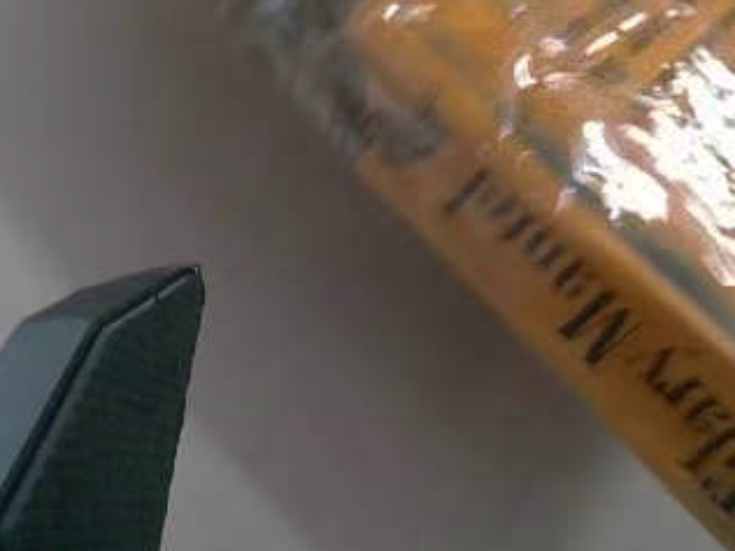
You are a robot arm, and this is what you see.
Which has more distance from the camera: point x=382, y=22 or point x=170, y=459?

In terms of distance to the camera, between point x=170, y=459 and point x=382, y=22 the larger belongs to point x=382, y=22.

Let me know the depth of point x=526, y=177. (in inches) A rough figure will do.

Looking through the camera, point x=526, y=177 is about 5 in away.

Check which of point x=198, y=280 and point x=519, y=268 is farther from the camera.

Of the pair point x=198, y=280 and point x=519, y=268, the one farther out is point x=519, y=268.

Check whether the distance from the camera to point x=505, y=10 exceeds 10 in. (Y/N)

N

